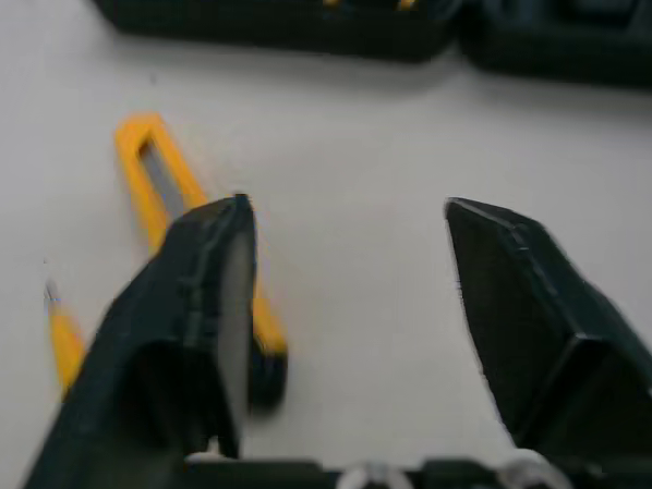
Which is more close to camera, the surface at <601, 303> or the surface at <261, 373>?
The surface at <601, 303>
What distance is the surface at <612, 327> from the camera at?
Around 5.9 cm
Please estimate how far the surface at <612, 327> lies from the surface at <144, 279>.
Around 6.7 cm
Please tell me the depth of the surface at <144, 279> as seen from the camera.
Around 6.4 cm
